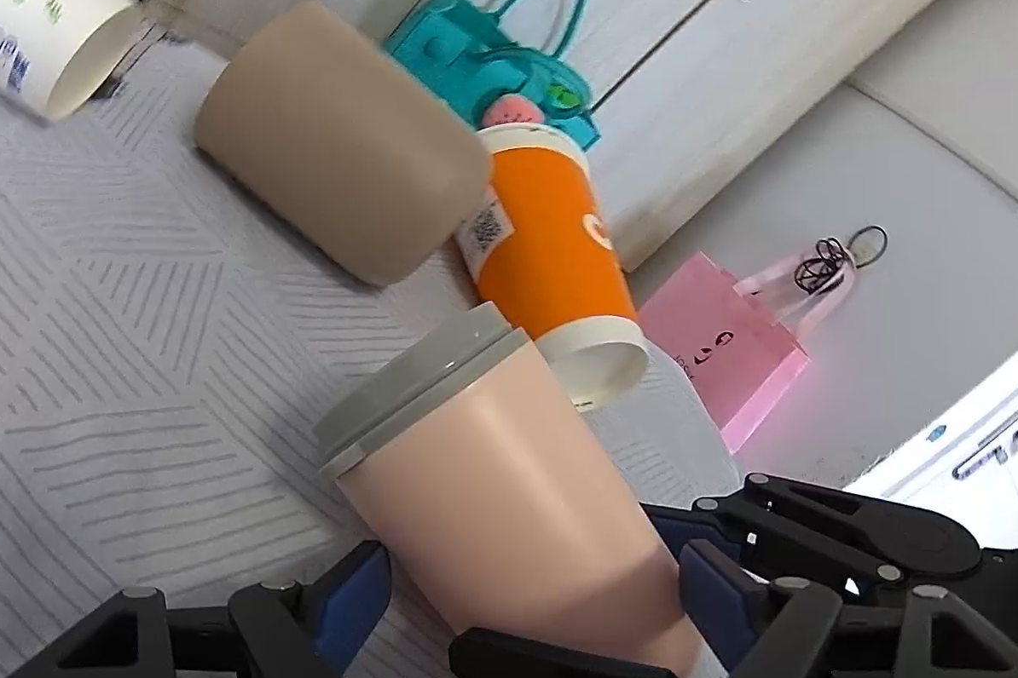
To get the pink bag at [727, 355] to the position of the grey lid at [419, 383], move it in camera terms 332 mm left, 73 mm down and 838 mm back.
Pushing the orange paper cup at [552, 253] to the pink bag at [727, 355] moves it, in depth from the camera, farther
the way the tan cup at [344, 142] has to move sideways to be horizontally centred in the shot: right.
